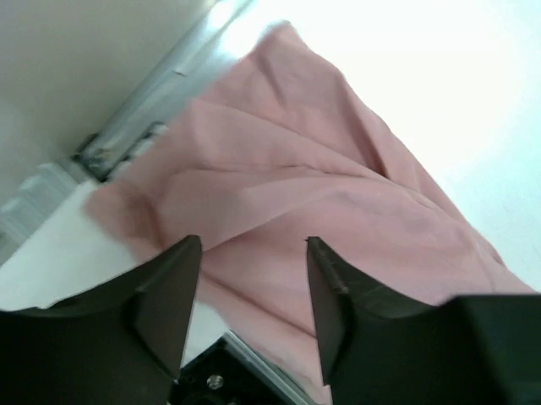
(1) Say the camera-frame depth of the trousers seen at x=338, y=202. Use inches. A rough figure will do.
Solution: approximately 10 inches
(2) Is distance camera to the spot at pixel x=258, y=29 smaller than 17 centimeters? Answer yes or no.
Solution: no
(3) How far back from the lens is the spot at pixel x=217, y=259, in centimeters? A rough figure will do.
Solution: approximately 28 centimeters
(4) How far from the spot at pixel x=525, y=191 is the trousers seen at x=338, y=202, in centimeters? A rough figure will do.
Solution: approximately 16 centimeters
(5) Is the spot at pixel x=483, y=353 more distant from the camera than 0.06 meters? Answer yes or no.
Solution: no
